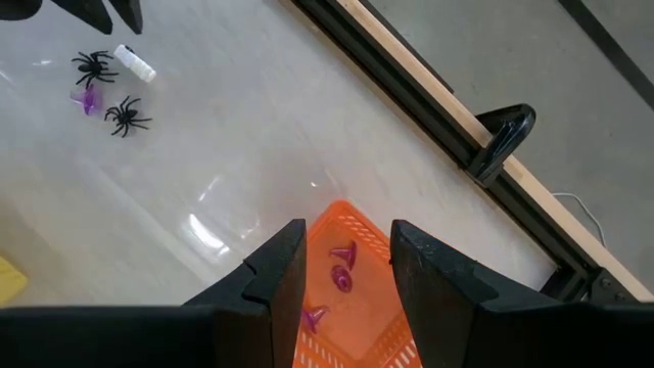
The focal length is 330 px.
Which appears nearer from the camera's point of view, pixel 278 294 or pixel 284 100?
pixel 278 294

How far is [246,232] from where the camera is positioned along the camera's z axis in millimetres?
274

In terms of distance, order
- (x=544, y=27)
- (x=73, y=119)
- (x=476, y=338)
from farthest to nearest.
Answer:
1. (x=544, y=27)
2. (x=73, y=119)
3. (x=476, y=338)

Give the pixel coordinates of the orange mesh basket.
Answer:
[357,337]

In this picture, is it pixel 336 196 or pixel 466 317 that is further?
pixel 336 196

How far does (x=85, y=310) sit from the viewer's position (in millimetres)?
36

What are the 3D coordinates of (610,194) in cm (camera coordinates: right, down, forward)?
(108.4, 5.0, 124.5)

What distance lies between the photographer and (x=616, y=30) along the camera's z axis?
126.7 centimetres

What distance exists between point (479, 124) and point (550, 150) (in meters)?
1.148

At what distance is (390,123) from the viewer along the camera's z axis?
11.41 inches

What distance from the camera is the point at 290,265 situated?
75 mm

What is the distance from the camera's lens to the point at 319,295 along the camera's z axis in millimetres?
279

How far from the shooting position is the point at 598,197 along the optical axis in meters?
1.237

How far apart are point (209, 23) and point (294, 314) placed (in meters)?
0.263

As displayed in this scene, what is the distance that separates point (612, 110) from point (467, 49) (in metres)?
0.633

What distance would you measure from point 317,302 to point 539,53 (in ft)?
4.465

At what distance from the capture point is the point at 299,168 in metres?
0.280

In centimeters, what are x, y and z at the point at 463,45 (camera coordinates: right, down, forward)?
(49.2, -48.2, 117.0)
